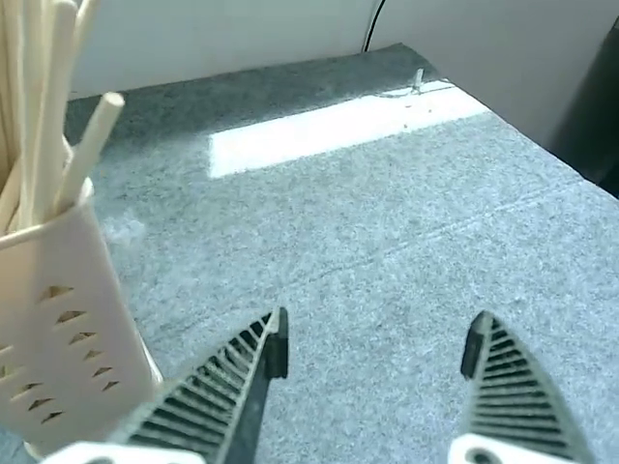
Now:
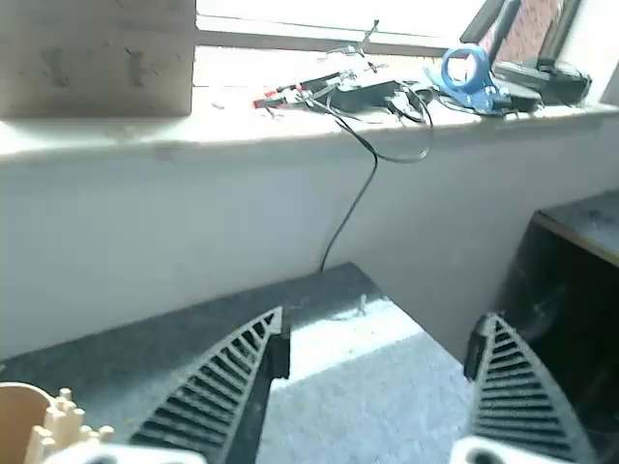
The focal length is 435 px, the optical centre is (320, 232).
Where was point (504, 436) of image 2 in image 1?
on the gripper
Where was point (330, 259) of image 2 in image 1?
[375, 39]
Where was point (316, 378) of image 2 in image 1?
[365, 147]
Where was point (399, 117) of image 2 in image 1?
out of view
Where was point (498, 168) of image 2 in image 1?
out of view
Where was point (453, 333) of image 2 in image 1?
hidden
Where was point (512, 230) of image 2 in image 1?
[588, 38]
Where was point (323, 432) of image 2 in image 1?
[376, 197]
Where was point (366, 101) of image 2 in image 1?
out of view
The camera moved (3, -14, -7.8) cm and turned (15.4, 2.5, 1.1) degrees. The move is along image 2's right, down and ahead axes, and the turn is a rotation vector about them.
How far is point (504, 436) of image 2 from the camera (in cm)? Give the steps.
Match in image 1: it moves with the camera, so can't triangulate
Depth ≈ 8.1 cm
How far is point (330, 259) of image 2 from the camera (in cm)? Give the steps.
Match in image 1: (375, 39)
Lens distortion: small
With the camera's turn undone = (375, 39) rotated by (-15.4, -2.5, -1.1) degrees = (350, 167)
Shift in y = 167 - 259 = -92 px
Pixels from centre = 167 - 232 = -65 px
Depth = (focal length × move down - pixels from centre × move ahead) / shift = (435 × (-14) - (-65) × (-7.8)) / (-92) = (-6090 - 507) / (-92) = -6597 / (-92) = 71.7 cm
